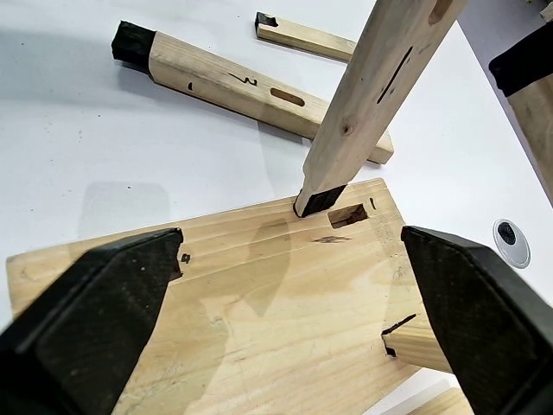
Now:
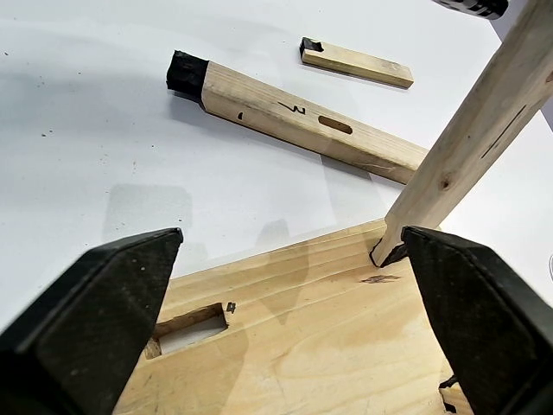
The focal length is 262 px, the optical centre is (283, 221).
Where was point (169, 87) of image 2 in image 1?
[116, 57]
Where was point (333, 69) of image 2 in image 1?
[288, 45]
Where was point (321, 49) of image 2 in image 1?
[276, 24]
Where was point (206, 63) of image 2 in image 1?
[153, 33]
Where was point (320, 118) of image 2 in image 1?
[272, 90]
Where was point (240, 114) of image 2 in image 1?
[190, 84]
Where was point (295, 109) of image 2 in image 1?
[247, 80]
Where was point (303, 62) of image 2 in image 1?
[258, 37]
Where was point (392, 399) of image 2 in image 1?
[338, 340]
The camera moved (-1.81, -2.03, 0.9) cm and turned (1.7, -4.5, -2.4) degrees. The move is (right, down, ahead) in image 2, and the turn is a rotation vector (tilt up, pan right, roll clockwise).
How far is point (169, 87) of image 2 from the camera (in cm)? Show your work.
In image 1: (116, 57)
Lens distortion: small
Corrected for the turn = (116, 57) rotated by (-1.7, 4.5, 2.4) degrees = (152, 68)
Disparity in y = 68 − 87 = -19 px
Pixels from centre = 68 − 221 = -153 px
Depth = (focal length × move down − pixels from centre × move ahead) ÷ disparity = (262 × (-2.03) − (-153) × 0.9) ÷ (-19) = (-531.86 − (-137.7)) ÷ (-19) = -394.16 ÷ (-19) = 20.7 cm
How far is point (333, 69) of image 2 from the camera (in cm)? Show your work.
In image 1: (288, 45)
Lens distortion: small
Corrected for the turn = (288, 45) rotated by (-1.7, 4.5, 2.4) degrees = (315, 56)
Disparity in x = 315 − 333 = -18 px
Pixels from centre = 315 − 283 = 32 px
Depth = (focal length × move right − pixels from centre × move ahead) ÷ disparity = (262 × (-1.81) − 32 × 0.9) ÷ (-18) = (-474.22 − 28.8) ÷ (-18) = -503.02 ÷ (-18) = 27.9 cm
